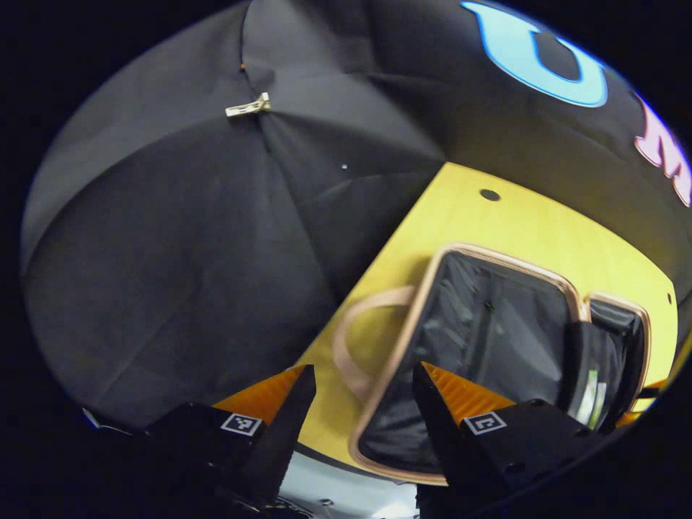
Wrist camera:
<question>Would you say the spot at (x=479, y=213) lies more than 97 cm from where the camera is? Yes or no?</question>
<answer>No.</answer>
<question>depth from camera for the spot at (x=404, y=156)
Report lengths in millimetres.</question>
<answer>Close to 559 mm.</answer>
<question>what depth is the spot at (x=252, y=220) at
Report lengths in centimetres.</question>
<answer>Approximately 45.1 cm.</answer>
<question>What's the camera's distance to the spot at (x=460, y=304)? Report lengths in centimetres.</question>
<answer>23.2 cm from the camera.</answer>
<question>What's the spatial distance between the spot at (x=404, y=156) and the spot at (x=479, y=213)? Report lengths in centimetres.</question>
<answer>Looks like 28.1 cm.</answer>
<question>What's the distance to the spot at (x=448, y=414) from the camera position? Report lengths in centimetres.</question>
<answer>That's 6.9 cm.</answer>
